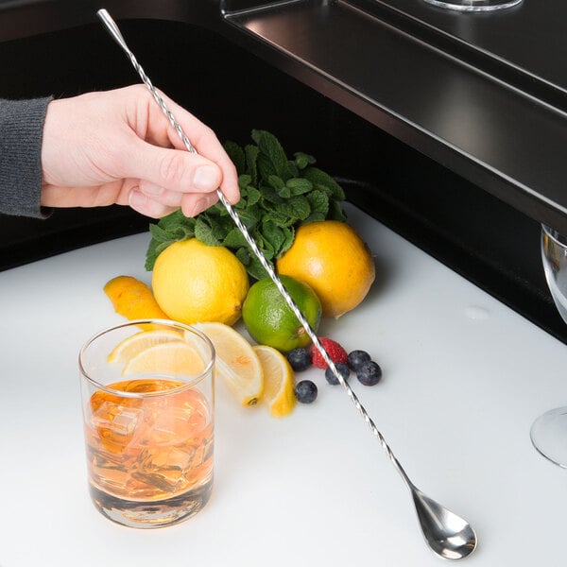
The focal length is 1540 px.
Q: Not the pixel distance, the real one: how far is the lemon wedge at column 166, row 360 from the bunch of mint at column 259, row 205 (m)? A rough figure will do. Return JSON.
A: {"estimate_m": 0.20}
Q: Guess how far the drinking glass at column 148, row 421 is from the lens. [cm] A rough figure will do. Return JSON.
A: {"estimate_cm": 93}
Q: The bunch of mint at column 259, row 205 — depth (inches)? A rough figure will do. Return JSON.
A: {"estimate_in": 45}
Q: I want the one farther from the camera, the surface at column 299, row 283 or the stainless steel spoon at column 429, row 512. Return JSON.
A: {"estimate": "surface at column 299, row 283"}
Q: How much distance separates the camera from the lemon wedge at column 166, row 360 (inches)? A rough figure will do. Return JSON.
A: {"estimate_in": 38}
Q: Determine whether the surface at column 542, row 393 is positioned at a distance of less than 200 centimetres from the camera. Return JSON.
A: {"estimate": true}
